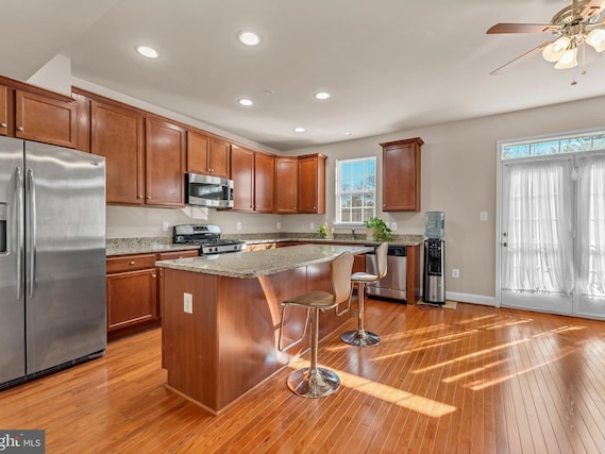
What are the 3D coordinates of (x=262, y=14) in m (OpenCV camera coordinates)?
(-0.29, -1.55, 2.15)

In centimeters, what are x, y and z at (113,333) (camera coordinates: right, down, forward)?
(-188, 106, 300)

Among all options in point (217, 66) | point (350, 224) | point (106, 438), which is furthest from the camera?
point (350, 224)

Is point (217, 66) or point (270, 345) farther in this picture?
point (217, 66)

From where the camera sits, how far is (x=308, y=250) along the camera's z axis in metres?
2.78

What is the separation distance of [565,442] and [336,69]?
10.6 feet

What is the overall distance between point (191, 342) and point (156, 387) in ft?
1.78

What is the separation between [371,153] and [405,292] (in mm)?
2463

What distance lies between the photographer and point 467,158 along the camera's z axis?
4302mm

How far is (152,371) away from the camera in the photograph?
93.4 inches

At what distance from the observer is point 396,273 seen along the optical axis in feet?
14.2

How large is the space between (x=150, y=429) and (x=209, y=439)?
0.38 metres

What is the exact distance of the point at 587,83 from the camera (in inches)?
124

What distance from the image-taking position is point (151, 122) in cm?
351

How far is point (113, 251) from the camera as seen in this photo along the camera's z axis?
303 cm

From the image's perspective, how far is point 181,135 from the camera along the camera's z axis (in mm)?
3848

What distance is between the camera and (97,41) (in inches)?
97.2

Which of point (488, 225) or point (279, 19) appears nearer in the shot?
point (279, 19)

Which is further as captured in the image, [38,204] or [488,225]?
[488,225]

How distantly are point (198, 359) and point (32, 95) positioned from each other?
2.50 metres

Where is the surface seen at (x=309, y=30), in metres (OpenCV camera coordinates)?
(0.06, -1.55, 2.32)

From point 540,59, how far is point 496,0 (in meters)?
1.14

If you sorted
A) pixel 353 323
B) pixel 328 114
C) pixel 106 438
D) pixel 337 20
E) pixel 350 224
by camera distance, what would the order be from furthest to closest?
1. pixel 350 224
2. pixel 328 114
3. pixel 353 323
4. pixel 337 20
5. pixel 106 438
